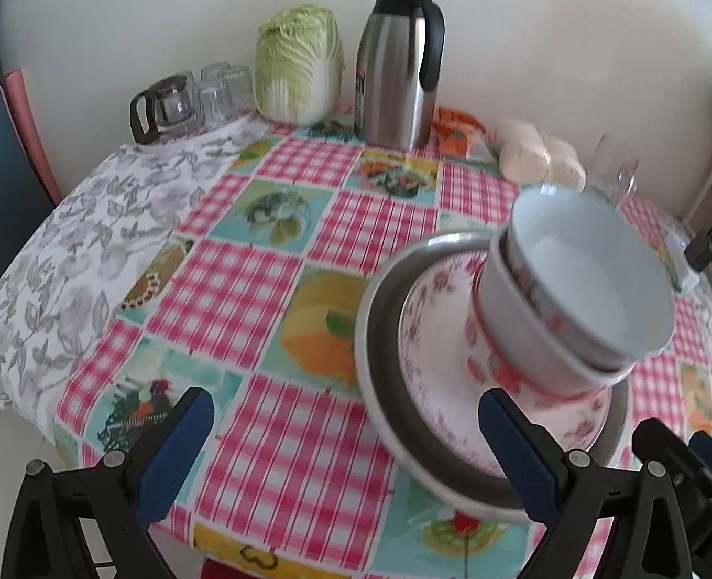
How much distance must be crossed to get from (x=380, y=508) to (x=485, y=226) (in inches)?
12.74

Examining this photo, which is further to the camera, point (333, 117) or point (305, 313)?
point (333, 117)

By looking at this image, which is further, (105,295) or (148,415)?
(105,295)

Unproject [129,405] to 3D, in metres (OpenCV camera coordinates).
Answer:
(-0.187, 0.095, 0.205)

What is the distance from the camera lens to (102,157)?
81.0 centimetres

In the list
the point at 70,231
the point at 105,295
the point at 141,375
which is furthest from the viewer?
the point at 70,231

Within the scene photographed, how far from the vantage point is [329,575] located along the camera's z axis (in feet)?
0.485

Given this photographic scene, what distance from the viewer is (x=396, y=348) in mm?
195

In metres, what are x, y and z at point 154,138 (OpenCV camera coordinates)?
(-0.373, -0.287, 0.468)

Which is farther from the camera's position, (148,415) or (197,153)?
(197,153)

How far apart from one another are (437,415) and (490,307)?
0.077m

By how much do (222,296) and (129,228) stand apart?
0.199 m

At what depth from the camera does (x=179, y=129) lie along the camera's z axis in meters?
0.480

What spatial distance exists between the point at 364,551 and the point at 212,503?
0.354ft

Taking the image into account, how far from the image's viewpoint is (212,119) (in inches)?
18.72

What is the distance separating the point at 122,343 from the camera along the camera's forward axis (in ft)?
0.806

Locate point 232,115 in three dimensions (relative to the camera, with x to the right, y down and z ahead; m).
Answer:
(-0.223, -0.322, 0.499)

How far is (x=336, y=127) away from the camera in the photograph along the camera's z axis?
0.508 metres

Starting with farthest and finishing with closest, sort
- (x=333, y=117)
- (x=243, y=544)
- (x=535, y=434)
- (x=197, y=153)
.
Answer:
1. (x=333, y=117)
2. (x=197, y=153)
3. (x=243, y=544)
4. (x=535, y=434)

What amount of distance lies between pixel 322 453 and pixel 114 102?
1059mm

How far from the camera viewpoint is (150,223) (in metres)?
0.346

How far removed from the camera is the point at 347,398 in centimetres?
23.5

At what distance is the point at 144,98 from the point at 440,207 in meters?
0.546
